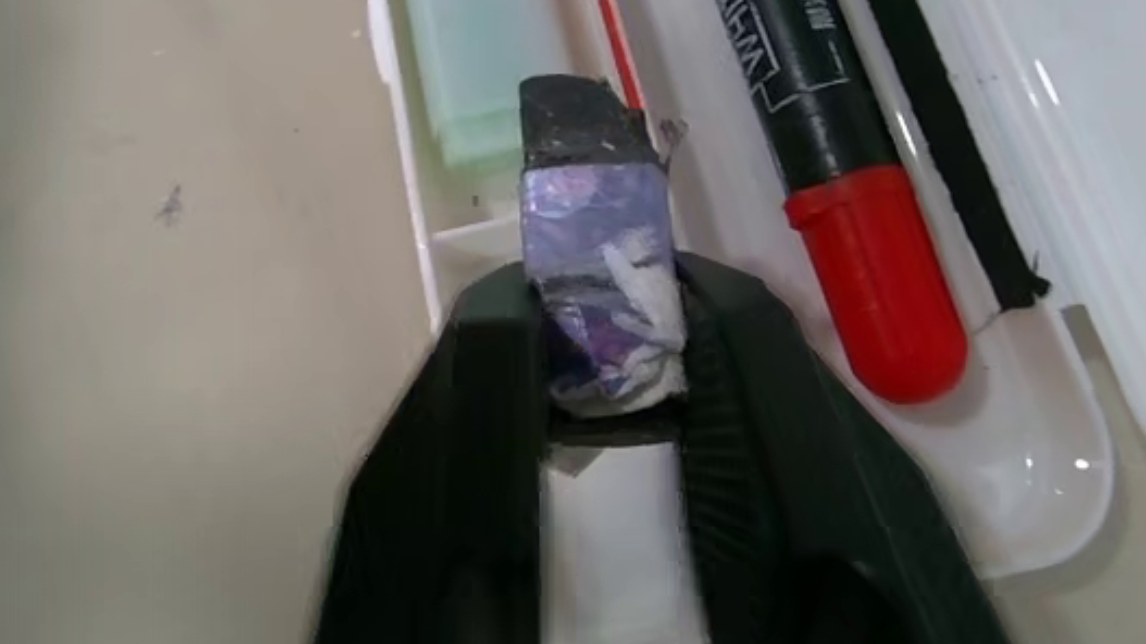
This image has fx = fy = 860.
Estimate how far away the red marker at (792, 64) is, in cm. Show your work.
Actual span ≈ 1.9 cm
Edge pixels: (747, 83), (854, 40)
Apparent span = √((854 − 747)² + (83 − 40)²) = 115 px
Distance = focal length × actual span ÷ apparent span = 860 × 1.9 ÷ 115 = 14.2 cm
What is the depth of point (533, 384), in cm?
6.9
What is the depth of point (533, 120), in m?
0.095
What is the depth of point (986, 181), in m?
0.137
